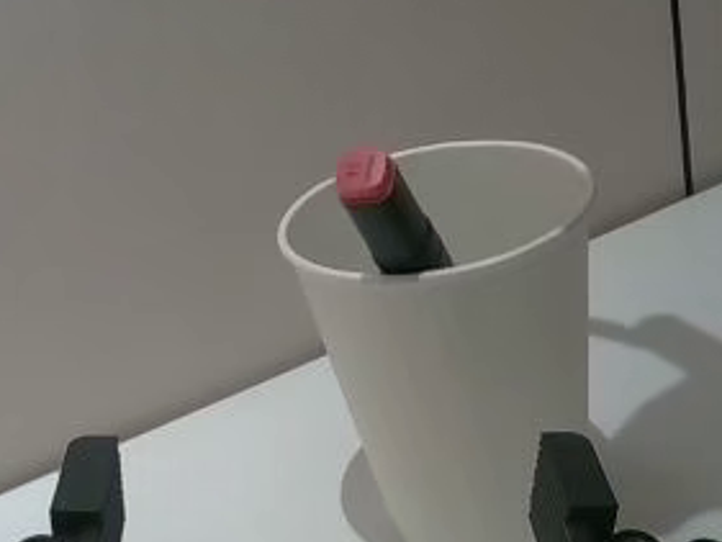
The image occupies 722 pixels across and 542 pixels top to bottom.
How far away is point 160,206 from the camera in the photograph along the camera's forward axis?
39.6 centimetres

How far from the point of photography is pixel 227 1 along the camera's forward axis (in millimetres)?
381

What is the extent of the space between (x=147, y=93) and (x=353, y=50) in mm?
87

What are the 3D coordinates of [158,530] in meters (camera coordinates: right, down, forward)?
(-0.073, 0.093, 0.361)

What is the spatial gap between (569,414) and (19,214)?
0.213 m

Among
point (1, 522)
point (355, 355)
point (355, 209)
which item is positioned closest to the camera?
point (355, 209)

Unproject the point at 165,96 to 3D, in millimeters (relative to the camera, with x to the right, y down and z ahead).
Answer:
(-75, -67, 382)

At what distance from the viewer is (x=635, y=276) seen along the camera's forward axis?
1.488ft

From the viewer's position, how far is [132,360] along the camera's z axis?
414mm

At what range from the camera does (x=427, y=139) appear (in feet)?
1.450

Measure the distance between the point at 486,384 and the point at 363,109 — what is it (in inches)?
7.35

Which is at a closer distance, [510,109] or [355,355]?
[355,355]

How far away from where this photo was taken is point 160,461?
401 millimetres

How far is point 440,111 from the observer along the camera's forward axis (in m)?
0.440

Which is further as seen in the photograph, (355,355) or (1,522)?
(1,522)

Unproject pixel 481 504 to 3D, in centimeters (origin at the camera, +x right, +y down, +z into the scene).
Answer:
(3.4, 6.6, 29.1)

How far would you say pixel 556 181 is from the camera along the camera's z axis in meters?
0.297

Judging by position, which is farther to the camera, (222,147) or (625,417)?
(222,147)

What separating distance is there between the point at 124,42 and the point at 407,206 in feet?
0.580

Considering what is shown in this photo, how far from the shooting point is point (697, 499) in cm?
32.3

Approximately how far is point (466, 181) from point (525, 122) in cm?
15.5

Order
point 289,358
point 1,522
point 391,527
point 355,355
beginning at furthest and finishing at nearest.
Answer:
point 289,358, point 1,522, point 391,527, point 355,355

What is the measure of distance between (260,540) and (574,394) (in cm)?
12.5
